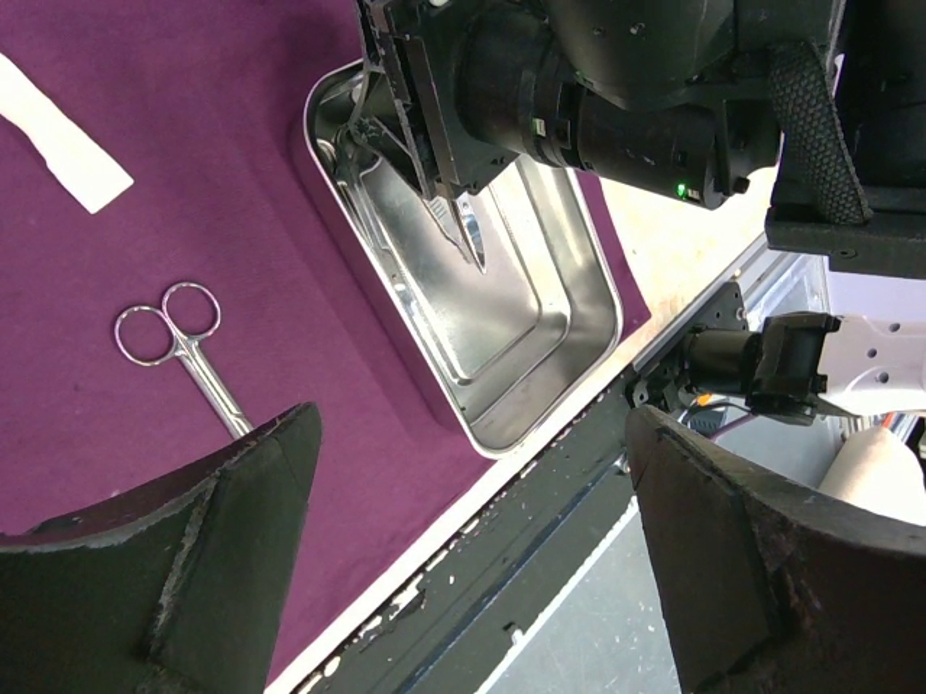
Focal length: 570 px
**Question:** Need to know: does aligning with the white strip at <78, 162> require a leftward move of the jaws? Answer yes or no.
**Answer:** yes

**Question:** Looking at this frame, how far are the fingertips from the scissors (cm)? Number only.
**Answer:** 19.1

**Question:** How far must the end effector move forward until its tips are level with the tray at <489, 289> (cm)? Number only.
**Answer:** 20.3

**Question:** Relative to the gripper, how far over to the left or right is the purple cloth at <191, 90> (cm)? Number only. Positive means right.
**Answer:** -13.6

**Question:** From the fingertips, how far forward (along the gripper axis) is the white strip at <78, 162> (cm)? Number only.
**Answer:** 13.4

